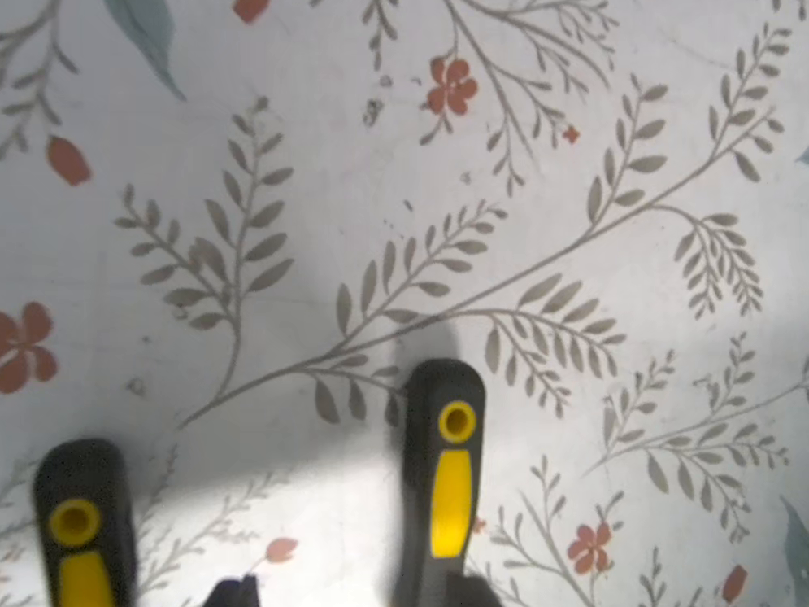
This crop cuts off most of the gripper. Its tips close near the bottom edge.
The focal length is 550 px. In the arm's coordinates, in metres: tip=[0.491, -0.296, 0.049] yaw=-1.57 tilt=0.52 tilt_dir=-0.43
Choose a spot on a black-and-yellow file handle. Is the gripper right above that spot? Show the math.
Black-and-yellow file handle: pixel (444, 416)
Going straight down, the gripper lands at: (315, 540)
Error right in the picture ≈ 0.025 m
Error up in the picture ≈ 0.028 m
Picture right, in the arm's axes = (cos(yaw), sin(yaw)) = (cos(-1.57), sin(-1.57)) = (0.001, -1.000)
Picture up, in the arm's axes = (-sin(yaw), cos(yaw)) = (1.000, 0.001)
Move = error right * picture right + error up * picture up = 0.025 * (0.001, -1.000) + 0.028 * (1.000, 0.001) = (0.028, -0.025) m
New position = tip + move = (0.491, -0.296) + (0.028, -0.025) = (0.519, -0.321) m
Distance to move = sqrt(0.028^2 + (-0.025)^2) = 0.038 m
Lined up (within 0.02 m)? 0.038 >= 0.02, so no
